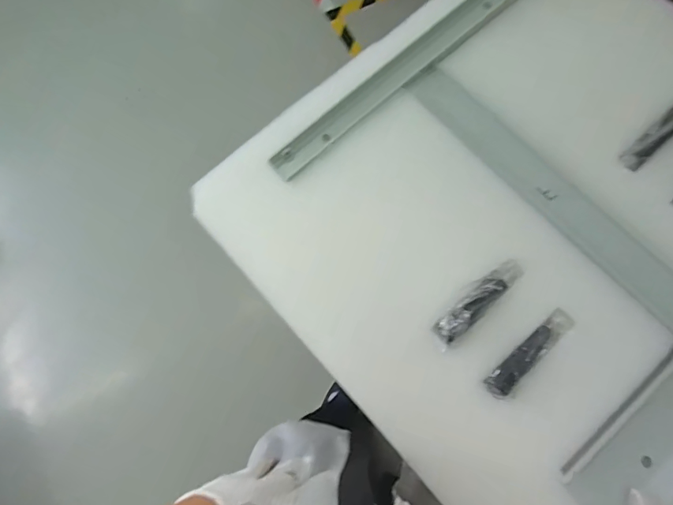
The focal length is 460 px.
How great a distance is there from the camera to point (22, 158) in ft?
5.83

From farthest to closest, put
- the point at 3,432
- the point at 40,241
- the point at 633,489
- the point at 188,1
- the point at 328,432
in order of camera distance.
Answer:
the point at 188,1, the point at 40,241, the point at 3,432, the point at 328,432, the point at 633,489

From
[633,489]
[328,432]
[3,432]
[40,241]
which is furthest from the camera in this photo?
[40,241]

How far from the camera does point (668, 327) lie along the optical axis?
1.631 ft

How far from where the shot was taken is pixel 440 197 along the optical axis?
1.859ft

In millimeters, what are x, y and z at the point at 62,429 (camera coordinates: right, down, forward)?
(-859, 560, 1531)

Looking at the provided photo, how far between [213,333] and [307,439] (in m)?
1.15

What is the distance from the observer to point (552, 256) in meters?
0.54

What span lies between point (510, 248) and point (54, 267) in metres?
1.70

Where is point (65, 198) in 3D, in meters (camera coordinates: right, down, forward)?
(-1.022, -0.205, 1.838)

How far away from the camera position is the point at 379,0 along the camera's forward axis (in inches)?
67.65

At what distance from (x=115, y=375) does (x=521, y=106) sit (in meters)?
1.58

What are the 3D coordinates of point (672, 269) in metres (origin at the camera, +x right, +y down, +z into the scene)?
(0.406, 0.021, 0.524)

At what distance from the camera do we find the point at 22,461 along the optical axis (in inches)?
58.01

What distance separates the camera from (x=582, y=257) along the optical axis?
0.54 metres

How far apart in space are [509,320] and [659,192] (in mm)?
266

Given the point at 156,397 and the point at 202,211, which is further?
the point at 156,397

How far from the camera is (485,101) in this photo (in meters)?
0.57

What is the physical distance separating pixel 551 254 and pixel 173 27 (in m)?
2.13

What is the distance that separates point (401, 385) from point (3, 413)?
1.50 metres

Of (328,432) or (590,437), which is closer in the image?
(590,437)

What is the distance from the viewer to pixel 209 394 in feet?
5.30

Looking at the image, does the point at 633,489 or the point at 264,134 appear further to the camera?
the point at 264,134
